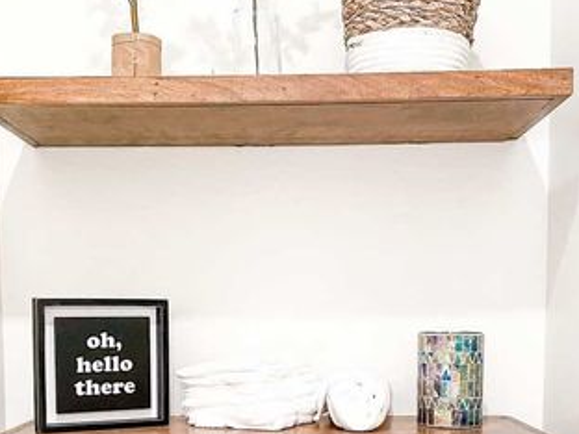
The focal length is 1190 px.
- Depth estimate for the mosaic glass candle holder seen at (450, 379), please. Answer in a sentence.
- It's about 1.73 meters away.
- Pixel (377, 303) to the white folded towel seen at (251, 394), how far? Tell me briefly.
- approx 0.29 meters
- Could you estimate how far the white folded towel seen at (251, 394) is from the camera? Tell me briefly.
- Depth: 1.73 meters.
